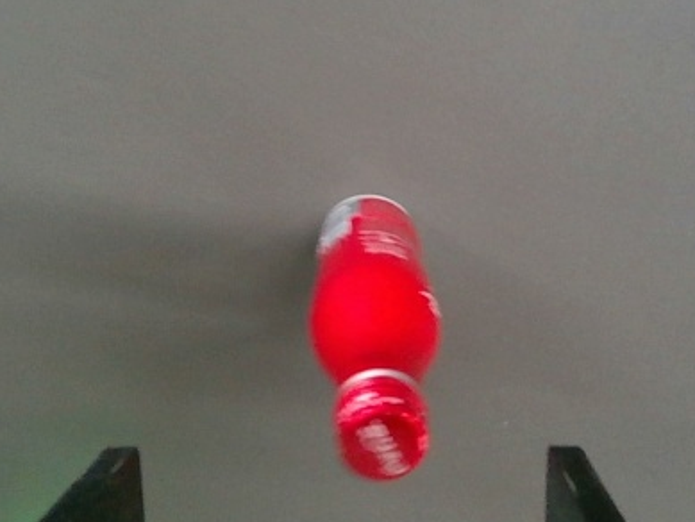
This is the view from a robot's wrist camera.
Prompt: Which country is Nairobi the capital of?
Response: Kenya

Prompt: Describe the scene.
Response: A red bottle with a red cap and some white lettering stands on a plain grey surface, seen from above. Two dark gripper fingers show at the bottom corners of the view. Soft shadows spread across the surface on either side of the bottle.

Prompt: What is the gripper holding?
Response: The gripper isn't holding or touching anything.

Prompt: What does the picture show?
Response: It shows a red bottle on a grey surface, with the dark tips of an open gripper at the lower edge.

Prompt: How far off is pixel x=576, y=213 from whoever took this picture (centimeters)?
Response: About 37.2 cm.

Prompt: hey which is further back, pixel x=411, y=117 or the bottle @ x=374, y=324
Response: Pixel x=411, y=117.

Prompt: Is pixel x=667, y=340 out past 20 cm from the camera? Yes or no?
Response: Yes.

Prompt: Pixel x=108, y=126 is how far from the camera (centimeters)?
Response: About 35.3 cm.

